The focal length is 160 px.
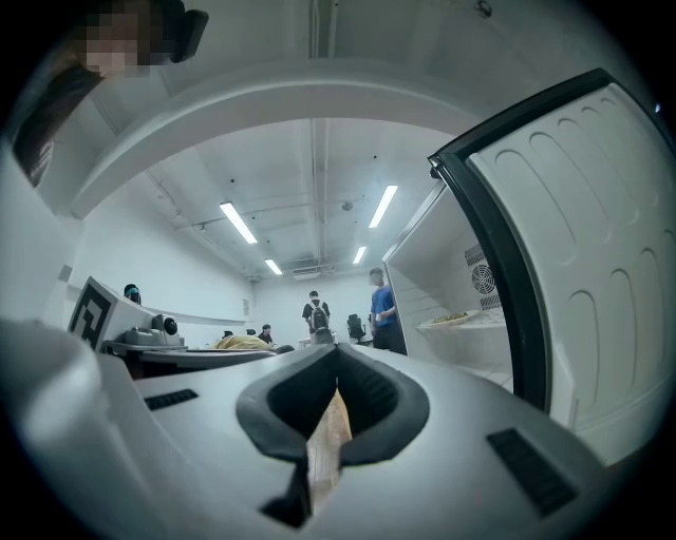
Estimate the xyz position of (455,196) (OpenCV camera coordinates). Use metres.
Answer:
(0.147, -0.090, 0.164)

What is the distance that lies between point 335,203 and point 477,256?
326.4 centimetres

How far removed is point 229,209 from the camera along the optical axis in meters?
2.064

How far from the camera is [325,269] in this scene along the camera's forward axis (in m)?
5.402

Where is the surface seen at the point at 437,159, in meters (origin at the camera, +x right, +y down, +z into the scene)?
(0.135, -0.148, 0.171)

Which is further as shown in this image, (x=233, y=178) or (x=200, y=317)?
(x=200, y=317)

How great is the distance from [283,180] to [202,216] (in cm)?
191.9

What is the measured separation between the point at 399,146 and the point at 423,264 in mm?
2831

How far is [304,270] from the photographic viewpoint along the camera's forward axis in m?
5.384

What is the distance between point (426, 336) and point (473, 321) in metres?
0.218

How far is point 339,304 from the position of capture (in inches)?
200.20

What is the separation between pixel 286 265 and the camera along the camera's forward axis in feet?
17.296

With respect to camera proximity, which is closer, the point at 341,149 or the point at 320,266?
the point at 341,149

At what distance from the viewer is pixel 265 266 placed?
509.3cm

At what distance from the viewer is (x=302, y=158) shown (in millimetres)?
2183

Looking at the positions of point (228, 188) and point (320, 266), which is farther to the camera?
point (320, 266)

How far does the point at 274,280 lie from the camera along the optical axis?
218.55 inches
